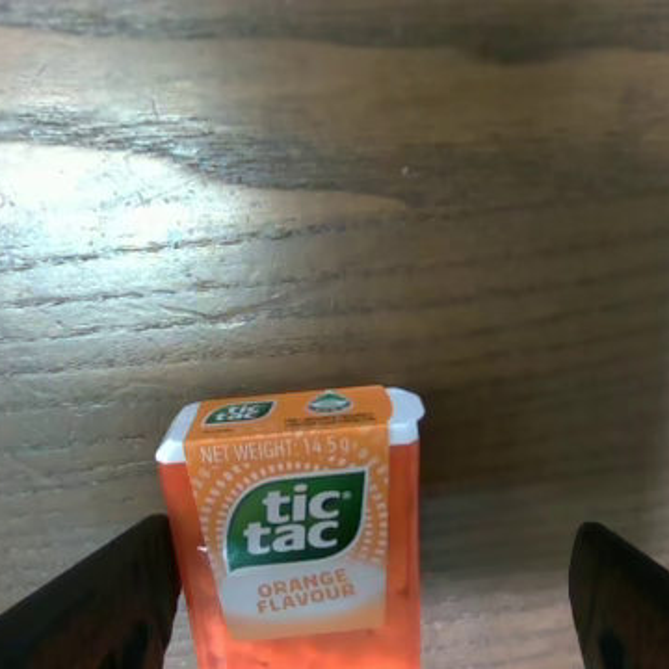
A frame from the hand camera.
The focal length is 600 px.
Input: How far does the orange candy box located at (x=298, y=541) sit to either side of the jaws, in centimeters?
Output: left by 0.9
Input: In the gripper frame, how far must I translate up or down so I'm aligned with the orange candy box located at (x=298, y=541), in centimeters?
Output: up by 1.1
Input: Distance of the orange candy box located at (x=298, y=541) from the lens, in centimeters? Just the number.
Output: 8.5
